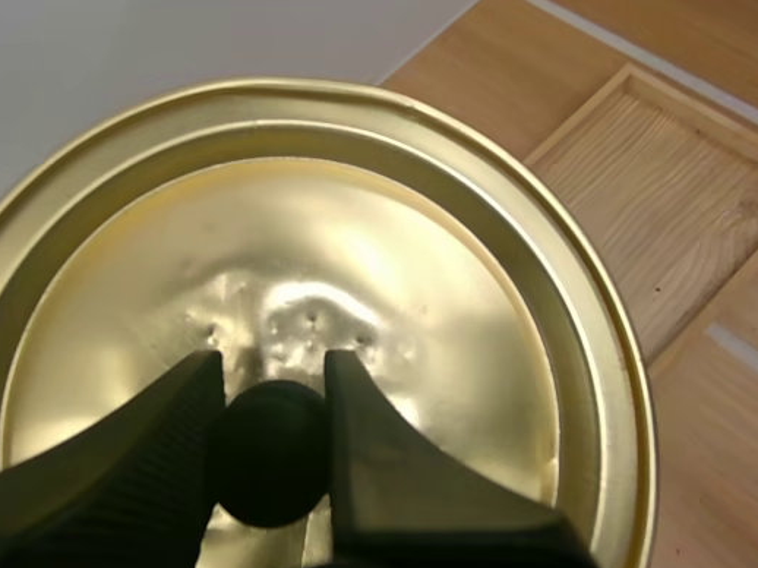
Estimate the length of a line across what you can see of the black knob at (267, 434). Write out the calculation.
True size ≈ 2.8 cm
Endpoints: (267, 382), (267, 527)
Size in pixels = 527 - 382 = 145 px
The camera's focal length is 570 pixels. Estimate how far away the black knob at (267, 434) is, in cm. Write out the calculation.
Depth = focal length * true size / size in pixels = 570 * 2.8 / 145 = 11.0 cm
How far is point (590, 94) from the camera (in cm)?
45.8
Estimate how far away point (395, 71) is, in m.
0.503
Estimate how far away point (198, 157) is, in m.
0.152
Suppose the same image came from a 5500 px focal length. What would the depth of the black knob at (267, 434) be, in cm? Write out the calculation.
Depth = focal length * true size / size in pixels = 5500 * 2.8 / 145 = 106.2 cm
